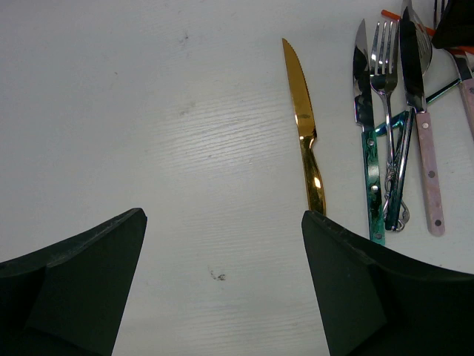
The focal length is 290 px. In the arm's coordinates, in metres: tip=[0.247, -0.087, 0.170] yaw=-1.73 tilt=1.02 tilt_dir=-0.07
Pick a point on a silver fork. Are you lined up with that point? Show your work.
Silver fork: at (385, 74)
Spot straight below the gripper: (251, 217)
Offset right in the image: about 0.138 m
Offset up in the image: about 0.144 m
Image right, in the arm's axes = (cos(yaw), sin(yaw)) = (cos(-1.73), sin(-1.73)) = (-0.159, -0.987)
Image up, in the arm's axes = (-sin(yaw), cos(yaw)) = (0.987, -0.159)
Move = offset right * image right + offset up * image up = 0.138 * (-0.159, -0.987) + 0.144 * (0.987, -0.159) = (0.120, -0.159) m
Goal = tip + move = (0.247, -0.087) + (0.120, -0.159) = (0.367, -0.246) m
Length of the move = sqrt(0.120^2 + (-0.159)^2) = 0.199 m
Lined up (within 0.02 m)? 0.199 >= 0.02, so no
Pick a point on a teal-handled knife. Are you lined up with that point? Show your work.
Teal-handled knife: at (368, 141)
Spot straight below the gripper: (251, 217)
Offset right in the image: about 0.118 m
Offset up in the image: about 0.076 m
Image right, in the arm's axes = (cos(yaw), sin(yaw)) = (cos(-1.73), sin(-1.73)) = (-0.159, -0.987)
Image up, in the arm's axes = (-sin(yaw), cos(yaw)) = (0.987, -0.159)
Move = offset right * image right + offset up * image up = 0.118 * (-0.159, -0.987) + 0.076 * (0.987, -0.159) = (0.056, -0.129) m
Goal = tip + move = (0.247, -0.087) + (0.056, -0.129) = (0.303, -0.216) m
Length of the move = sqrt(0.056^2 + (-0.129)^2) = 0.141 m
Lined up (within 0.02 m)? 0.141 >= 0.02, so no
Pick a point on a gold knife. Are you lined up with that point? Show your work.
Gold knife: at (305, 141)
Spot straight below the gripper: (251, 217)
Offset right in the image: about 0.057 m
Offset up in the image: about 0.079 m
Image right, in the arm's axes = (cos(yaw), sin(yaw)) = (cos(-1.73), sin(-1.73)) = (-0.159, -0.987)
Image up, in the arm's axes = (-sin(yaw), cos(yaw)) = (0.987, -0.159)
Move = offset right * image right + offset up * image up = 0.057 * (-0.159, -0.987) + 0.079 * (0.987, -0.159) = (0.069, -0.069) m
Goal = tip + move = (0.247, -0.087) + (0.069, -0.069) = (0.316, -0.156) m
Length of the move = sqrt(0.069^2 + (-0.069)^2) = 0.098 m
Lined up (within 0.02 m)? 0.098 >= 0.02, so no
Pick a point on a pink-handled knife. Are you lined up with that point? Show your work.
Pink-handled knife: at (424, 126)
Spot straight below the gripper: (251, 217)
Offset right in the image: about 0.169 m
Offset up in the image: about 0.088 m
Image right, in the arm's axes = (cos(yaw), sin(yaw)) = (cos(-1.73), sin(-1.73)) = (-0.159, -0.987)
Image up, in the arm's axes = (-sin(yaw), cos(yaw)) = (0.987, -0.159)
Move = offset right * image right + offset up * image up = 0.169 * (-0.159, -0.987) + 0.088 * (0.987, -0.159) = (0.060, -0.181) m
Goal = tip + move = (0.247, -0.087) + (0.060, -0.181) = (0.307, -0.268) m
Length of the move = sqrt(0.060^2 + (-0.181)^2) = 0.191 m
Lined up (within 0.02 m)? 0.191 >= 0.02, so no
